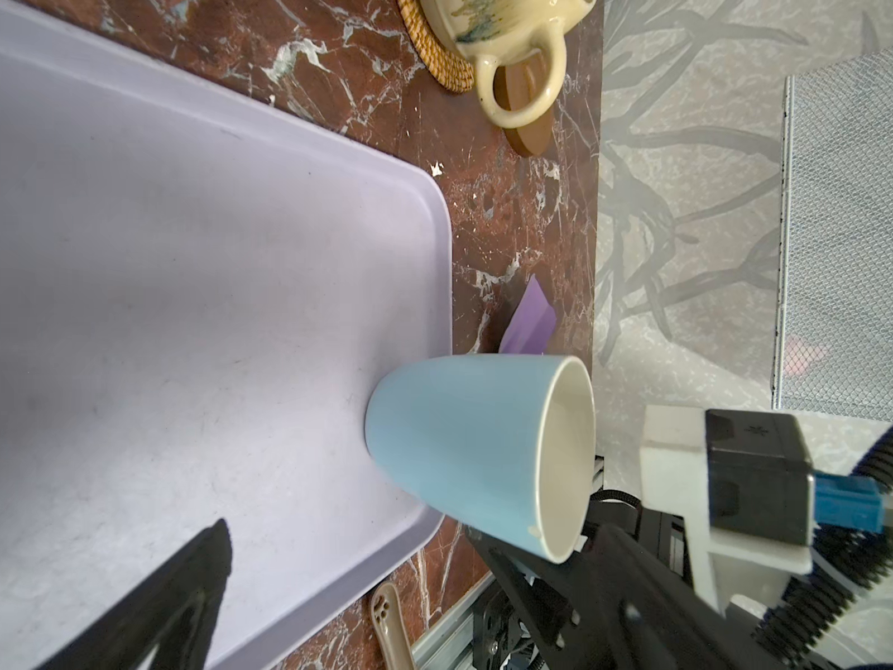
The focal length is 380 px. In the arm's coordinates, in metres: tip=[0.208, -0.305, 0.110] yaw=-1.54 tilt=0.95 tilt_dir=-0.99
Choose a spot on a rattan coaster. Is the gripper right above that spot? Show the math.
Rattan coaster: at (454, 73)
Where the gripper would land: (224, 461)
Offset right in the picture ≈ 0.159 m
Offset up in the picture ≈ 0.217 m
Picture right, in the arm's axes = (cos(yaw), sin(yaw)) = (cos(-1.54), sin(-1.54)) = (0.031, -1.000)
Picture up, in the arm's axes = (-sin(yaw), cos(yaw)) = (1.000, 0.031)
Move = offset right * picture right + offset up * picture up = 0.159 * (0.031, -1.000) + 0.217 * (1.000, 0.031) = (0.222, -0.152) m
Goal = tip + move = (0.208, -0.305) + (0.222, -0.152) = (0.430, -0.457) m
Distance to move = sqrt(0.222^2 + (-0.152)^2) = 0.269 m
Lined up (within 0.02 m)? 0.269 >= 0.02, so no
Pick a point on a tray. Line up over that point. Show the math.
Tray: at (163, 273)
Where the gripper would land: (224, 461)
Offset right in the picture ≈ -0.022 m
Offset up in the picture ≈ 0.070 m
Picture right, in the arm's axes = (cos(yaw), sin(yaw)) = (cos(-1.54), sin(-1.54)) = (0.031, -1.000)
Picture up, in the arm's axes = (-sin(yaw), cos(yaw)) = (1.000, 0.031)
Move = offset right * picture right + offset up * picture up = -0.022 * (0.031, -1.000) + 0.070 * (1.000, 0.031) = (0.069, 0.024) m
Goal = tip + move = (0.208, -0.305) + (0.069, 0.024) = (0.277, -0.281) m
Distance to move = sqrt(0.069^2 + 0.024^2) = 0.073 m
Lined up to begin with (within 0.02 m)? 0.073 >= 0.02, so no
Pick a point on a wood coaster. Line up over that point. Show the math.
Wood coaster: at (517, 85)
Where the gripper would land: (224, 461)
Offset right in the picture ≈ 0.250 m
Offset up in the picture ≈ 0.248 m
Picture right, in the arm's axes = (cos(yaw), sin(yaw)) = (cos(-1.54), sin(-1.54)) = (0.031, -1.000)
Picture up, in the arm's axes = (-sin(yaw), cos(yaw)) = (1.000, 0.031)
Move = offset right * picture right + offset up * picture up = 0.250 * (0.031, -1.000) + 0.248 * (1.000, 0.031) = (0.256, -0.242) m
Goal = tip + move = (0.208, -0.305) + (0.256, -0.242) = (0.464, -0.547) m
Distance to move = sqrt(0.256^2 + (-0.242)^2) = 0.352 m
Lined up to begin with (within 0.02 m)? 0.352 >= 0.02, so no
